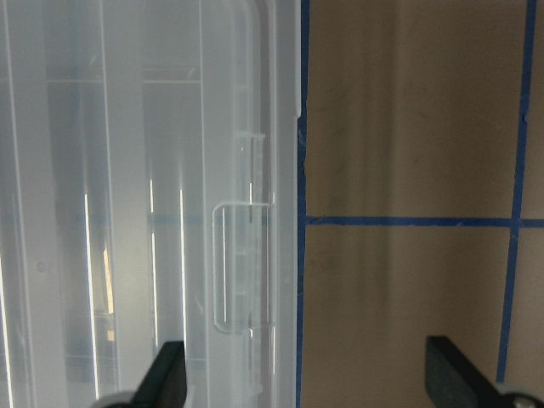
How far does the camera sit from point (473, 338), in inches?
approximately 17.6 in

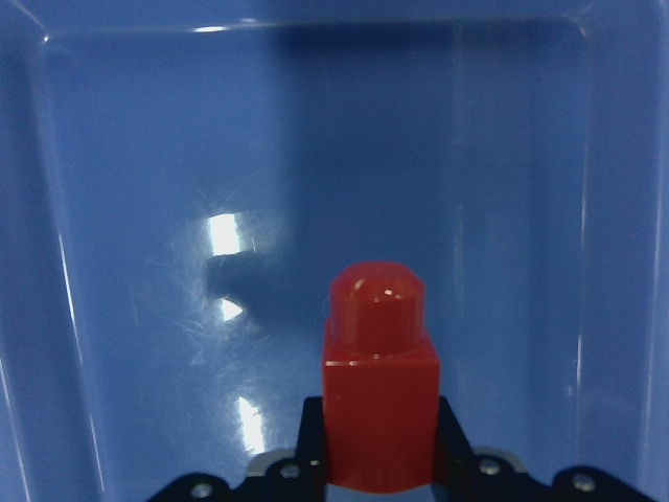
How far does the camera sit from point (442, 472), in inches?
approximately 4.8 in

